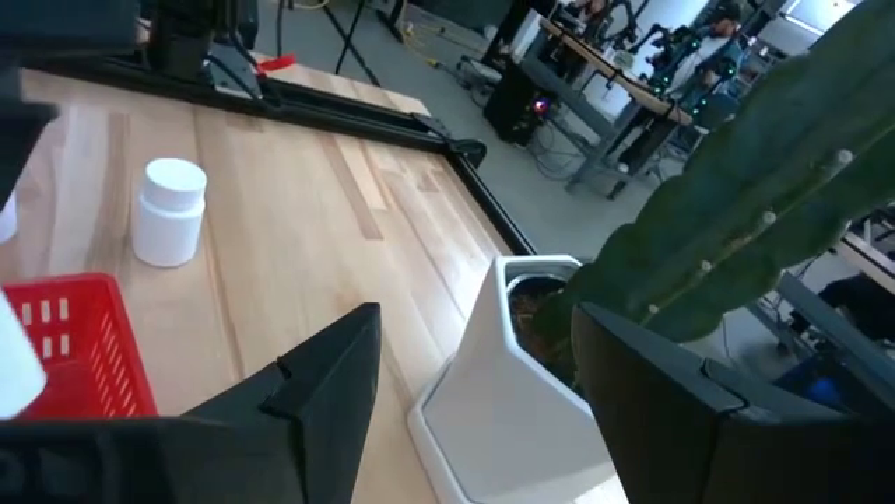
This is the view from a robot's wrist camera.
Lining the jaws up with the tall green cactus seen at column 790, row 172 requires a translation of 0.127 m right and 0.021 m up.
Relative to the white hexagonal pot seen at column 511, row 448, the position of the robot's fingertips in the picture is higher.
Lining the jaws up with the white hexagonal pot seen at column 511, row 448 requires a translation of 0.026 m right and 0.136 m down.
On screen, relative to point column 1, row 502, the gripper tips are higher.
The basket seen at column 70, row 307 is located 0.240 m from the end effector's fingertips.
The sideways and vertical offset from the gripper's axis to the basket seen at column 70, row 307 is 0.206 m left and 0.055 m down.
